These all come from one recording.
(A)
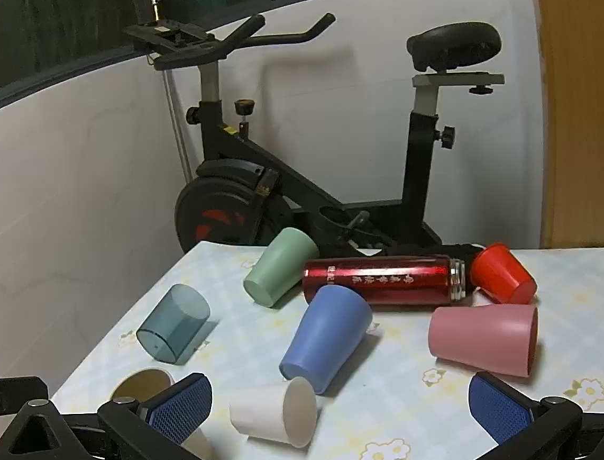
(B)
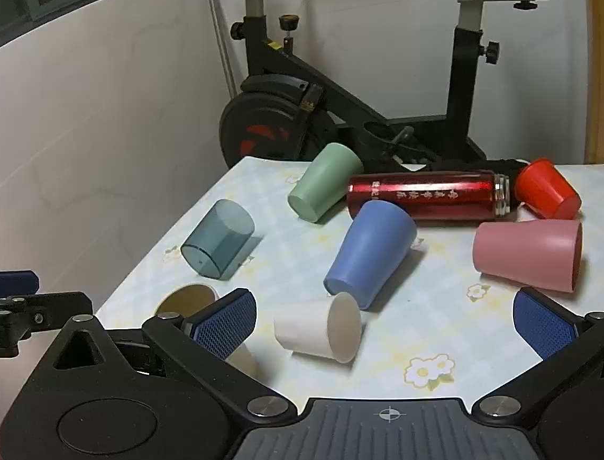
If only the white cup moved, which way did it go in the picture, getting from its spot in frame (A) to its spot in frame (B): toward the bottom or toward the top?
toward the top
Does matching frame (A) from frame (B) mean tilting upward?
yes
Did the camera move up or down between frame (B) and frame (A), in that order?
up
